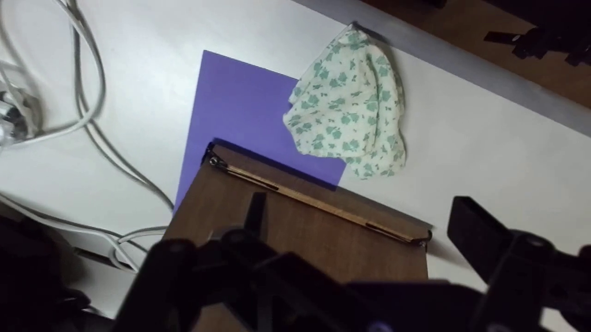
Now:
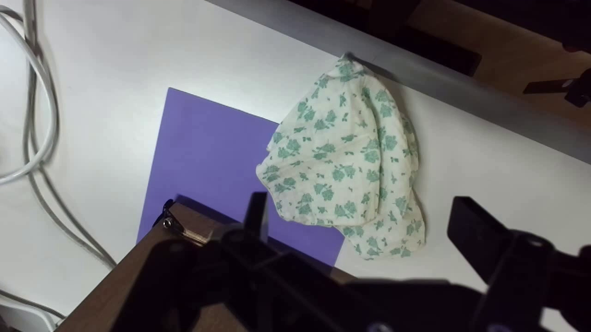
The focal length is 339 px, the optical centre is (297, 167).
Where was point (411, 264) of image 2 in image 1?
[395, 181]
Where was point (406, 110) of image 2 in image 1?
[396, 67]
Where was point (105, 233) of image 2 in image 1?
[154, 170]
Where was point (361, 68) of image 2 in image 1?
[365, 37]
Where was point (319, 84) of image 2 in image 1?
[331, 49]
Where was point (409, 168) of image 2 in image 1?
[398, 114]
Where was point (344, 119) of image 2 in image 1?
[353, 79]
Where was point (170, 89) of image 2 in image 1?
[205, 52]
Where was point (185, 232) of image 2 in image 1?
[229, 167]
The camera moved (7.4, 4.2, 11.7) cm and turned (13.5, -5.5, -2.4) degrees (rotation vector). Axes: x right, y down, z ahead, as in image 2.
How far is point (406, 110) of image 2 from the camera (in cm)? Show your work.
In image 1: (396, 67)
Lens distortion: small
Corrected for the turn = (396, 67) rotated by (-13.5, 5.5, 2.4) degrees = (430, 153)
Disparity in y = 153 − 110 = 43 px
Pixels from centre = 153 − 167 = -14 px
Depth = (focal length × move down − pixels from centre × move ahead) ÷ disparity = (339 × 4.2 − (-14) × 11.7) ÷ 43 = (1423.8 − (-163.8)) ÷ 43 = 1587.6 ÷ 43 = 36.9 cm
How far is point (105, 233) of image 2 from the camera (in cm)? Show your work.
In image 1: (154, 170)
Lens distortion: small
Corrected for the turn = (154, 170) rotated by (-13.5, 5.5, 2.4) degrees = (186, 245)
Disparity in x = 186 − 105 = 81 px
Pixels from centre = 186 − 297 = -111 px
Depth = (focal length × move right − pixels from centre × move ahead) ÷ disparity = (339 × 7.4 − (-111) × 11.7) ÷ 81 = (2508.6 − (-1298.7)) ÷ 81 = 3807.3 ÷ 81 = 47.0 cm
